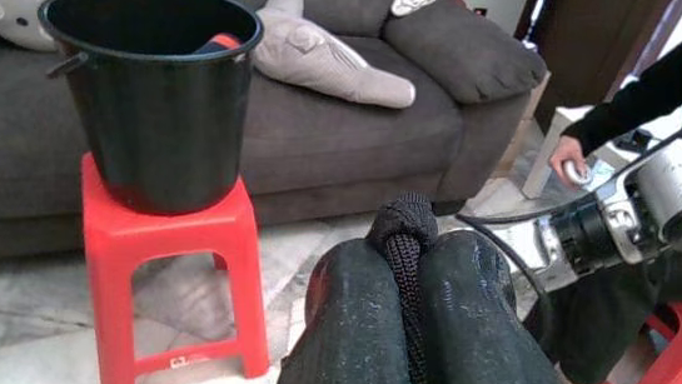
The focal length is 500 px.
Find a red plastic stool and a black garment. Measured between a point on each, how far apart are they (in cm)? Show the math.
Red plastic stool: pixel (124, 237), depth ≈ 76.8 cm
Black garment: pixel (595, 324), depth ≈ 81.2 cm
Offset across the image ≈ 75.8 cm
Depth offset = 81.2 - 76.8 = 4.4 cm
Straight-line distance = √(offset across the image² + depth offset²) = √(75.8² + 4.4²) = 75.9 cm
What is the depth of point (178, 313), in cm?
112.7
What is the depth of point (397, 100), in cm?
113.5
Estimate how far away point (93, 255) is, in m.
0.773
